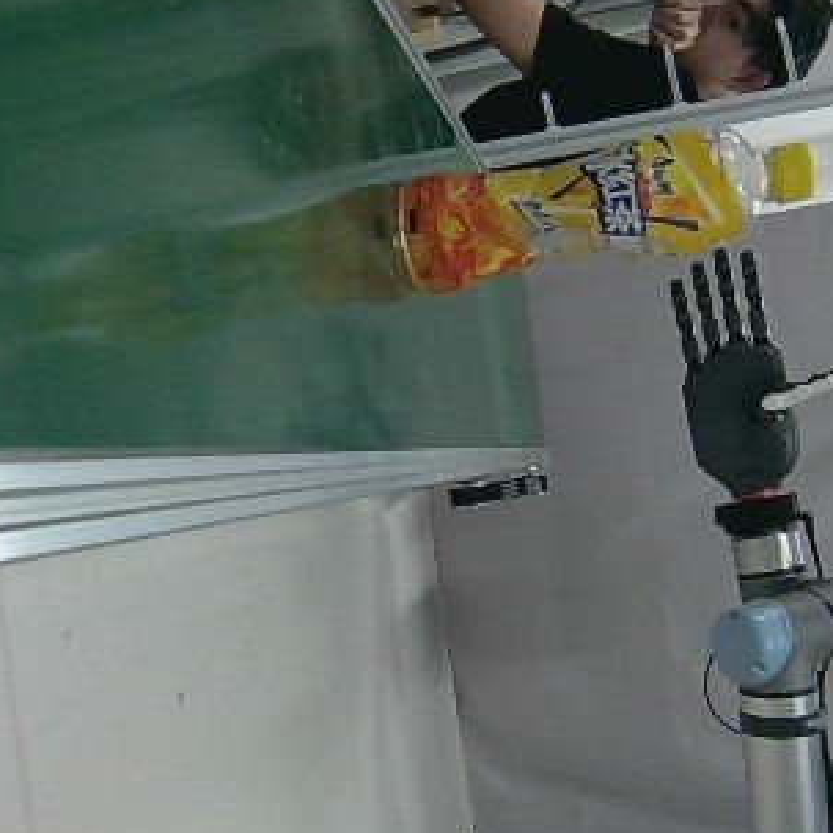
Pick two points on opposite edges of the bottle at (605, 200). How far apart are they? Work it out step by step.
True size ≈ 5.7 cm
Edges: (599, 152), (613, 253)
Apparent size = √((613 − 599)² + (253 − 152)²) = 102 px
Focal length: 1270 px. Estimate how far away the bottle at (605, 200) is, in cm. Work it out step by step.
Depth = focal length × true size ÷ apparent size = 1270 × 5.7 ÷ 102 = 71.0 cm
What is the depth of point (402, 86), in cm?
75.0
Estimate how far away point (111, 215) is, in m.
0.291
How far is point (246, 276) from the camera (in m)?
0.393
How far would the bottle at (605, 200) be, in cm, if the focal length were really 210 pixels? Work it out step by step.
Depth = focal length × true size ÷ apparent size = 210 × 5.7 ÷ 102 = 11.7 cm
